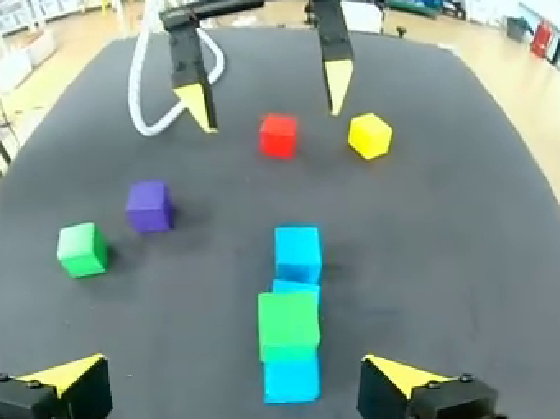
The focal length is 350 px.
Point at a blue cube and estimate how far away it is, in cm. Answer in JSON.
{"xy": [296, 242], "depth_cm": 23.6}
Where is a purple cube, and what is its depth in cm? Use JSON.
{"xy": [150, 209], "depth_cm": 26.3}
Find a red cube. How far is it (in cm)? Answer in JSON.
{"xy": [278, 135], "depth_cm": 31.2}
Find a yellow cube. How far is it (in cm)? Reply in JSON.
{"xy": [370, 137], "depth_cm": 31.0}
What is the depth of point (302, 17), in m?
2.63
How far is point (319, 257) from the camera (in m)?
0.23
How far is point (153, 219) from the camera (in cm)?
27.2
